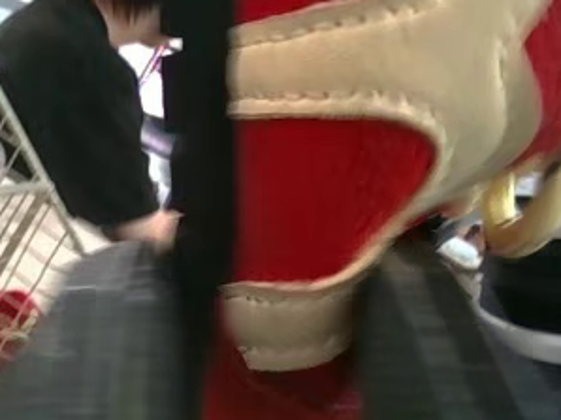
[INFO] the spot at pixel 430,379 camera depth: 7cm
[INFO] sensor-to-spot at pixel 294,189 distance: 8cm
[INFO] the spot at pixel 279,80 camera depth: 7cm
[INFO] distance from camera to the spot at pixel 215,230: 8cm
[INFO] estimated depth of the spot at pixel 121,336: 7cm
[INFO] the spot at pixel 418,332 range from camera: 7cm
